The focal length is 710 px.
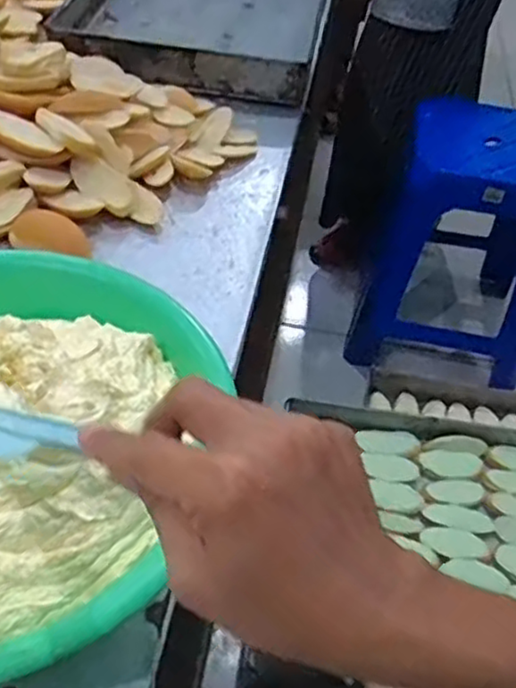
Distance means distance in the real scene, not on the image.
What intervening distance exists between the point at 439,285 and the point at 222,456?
1560 mm

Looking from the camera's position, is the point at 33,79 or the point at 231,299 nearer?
the point at 231,299

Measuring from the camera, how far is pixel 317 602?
0.232 meters

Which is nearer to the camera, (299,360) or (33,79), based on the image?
(33,79)

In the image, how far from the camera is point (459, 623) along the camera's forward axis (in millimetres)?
259

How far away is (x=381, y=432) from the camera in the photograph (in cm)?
103.2

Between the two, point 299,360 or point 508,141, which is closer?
point 508,141

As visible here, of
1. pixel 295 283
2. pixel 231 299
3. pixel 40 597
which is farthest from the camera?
pixel 295 283

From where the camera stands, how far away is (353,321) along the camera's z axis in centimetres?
152.3

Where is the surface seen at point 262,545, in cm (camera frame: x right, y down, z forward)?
(0.2, 6.4, 22.6)

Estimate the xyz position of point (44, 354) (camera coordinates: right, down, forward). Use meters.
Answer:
(-0.125, 0.006, 0.414)

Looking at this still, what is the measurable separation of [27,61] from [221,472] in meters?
0.719

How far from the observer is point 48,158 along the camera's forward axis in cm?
75.5

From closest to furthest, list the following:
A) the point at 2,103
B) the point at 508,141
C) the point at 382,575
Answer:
the point at 382,575 < the point at 2,103 < the point at 508,141

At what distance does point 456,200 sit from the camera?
1.288 meters

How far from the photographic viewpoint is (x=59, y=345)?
0.456m

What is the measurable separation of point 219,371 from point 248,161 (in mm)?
460

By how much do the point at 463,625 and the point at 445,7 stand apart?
1318mm

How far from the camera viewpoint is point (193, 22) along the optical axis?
1.138 metres

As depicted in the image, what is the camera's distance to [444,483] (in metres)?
0.986

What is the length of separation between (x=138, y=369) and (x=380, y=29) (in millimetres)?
1165

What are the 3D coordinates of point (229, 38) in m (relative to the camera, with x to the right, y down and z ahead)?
(-0.044, -0.473, 1.092)

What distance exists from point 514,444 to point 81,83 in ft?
2.477
